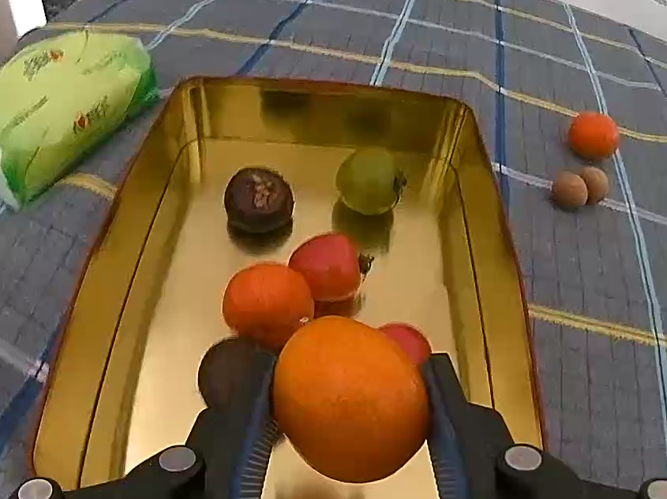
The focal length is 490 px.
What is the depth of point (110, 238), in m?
0.193
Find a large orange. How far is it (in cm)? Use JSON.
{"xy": [347, 399], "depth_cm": 9.3}
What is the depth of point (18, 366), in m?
0.183
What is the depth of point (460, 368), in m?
0.218
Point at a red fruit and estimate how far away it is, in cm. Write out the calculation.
Pixel: (330, 260)
Edges: (306, 242), (356, 292)
Apparent size = √((356 - 306)² + (292 - 242)²) = 71 px
Actual size ≈ 3.2 cm
Distance from the camera = focal length × actual size / apparent size = 490 × 3.2 / 71 = 22.1 cm
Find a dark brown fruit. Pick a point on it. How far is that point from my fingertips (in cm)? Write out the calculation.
Where the fingertips would meet: at (349, 369), depth ≈ 13.1 cm
Dark brown fruit: at (256, 200), depth ≈ 24.4 cm
Ahead = object depth - fingertip depth = 24.4 - 13.1 = 11.3 cm
Right of the fingertips ≈ -4.8 cm
Down from the fingertips ≈ -5.6 cm
Distance = √(ahead² + right² + down²) = √(11.3² + (-4.8)² + (-5.6)²) = 13.5 cm
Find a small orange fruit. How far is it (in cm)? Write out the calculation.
Pixel: (268, 299)
Edges: (237, 331), (297, 272)
Apparent size = √((297 - 237)² + (331 - 272)²) = 84 px
Actual size ≈ 3.5 cm
Distance from the camera = focal length × actual size / apparent size = 490 × 3.5 / 84 = 20.4 cm
